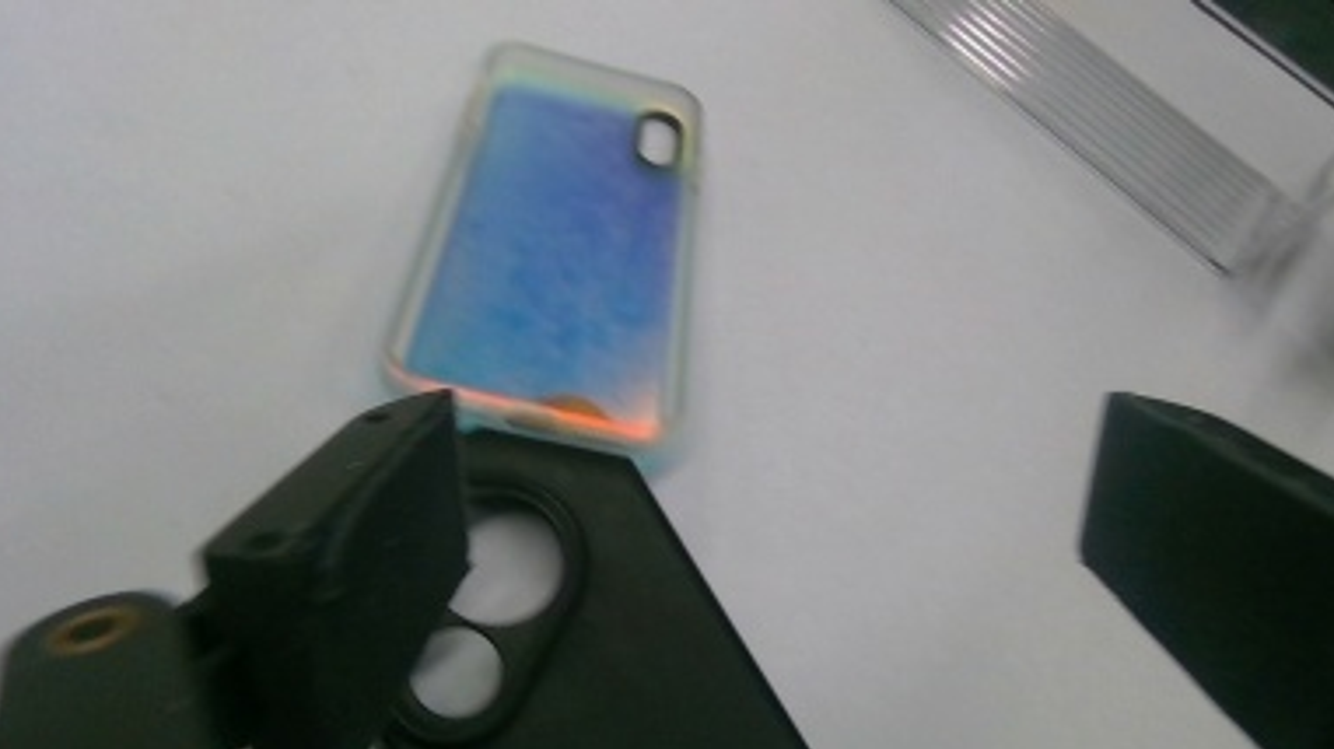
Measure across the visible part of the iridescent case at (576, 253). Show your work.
Physical size ≈ 7.7 cm
Edge pixels: (433, 214), (686, 284)
Size in pixels = √((686 - 433)² + (284 - 214)²) = 263 px
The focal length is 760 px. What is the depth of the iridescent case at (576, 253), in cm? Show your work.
Distance from the camera = focal length · physical size / size in pixels = 760 · 7.7 / 263 = 22.3 cm
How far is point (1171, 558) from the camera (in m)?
0.085
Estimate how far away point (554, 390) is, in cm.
20.4
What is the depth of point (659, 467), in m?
0.204
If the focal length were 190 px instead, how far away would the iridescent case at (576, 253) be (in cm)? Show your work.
Distance from the camera = focal length · physical size / size in pixels = 190 · 7.7 / 263 = 5.6 cm
